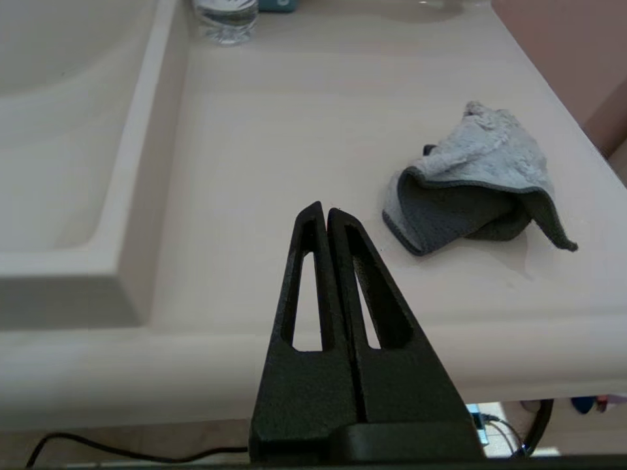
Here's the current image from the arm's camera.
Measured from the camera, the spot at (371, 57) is 44.2 cm away.
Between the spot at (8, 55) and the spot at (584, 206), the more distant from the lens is the spot at (8, 55).
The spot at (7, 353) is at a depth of 23.1 cm.
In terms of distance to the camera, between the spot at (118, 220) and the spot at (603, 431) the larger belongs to the spot at (603, 431).
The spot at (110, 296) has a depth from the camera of 21.9 cm.
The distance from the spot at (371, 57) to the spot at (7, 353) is 40.5 cm.
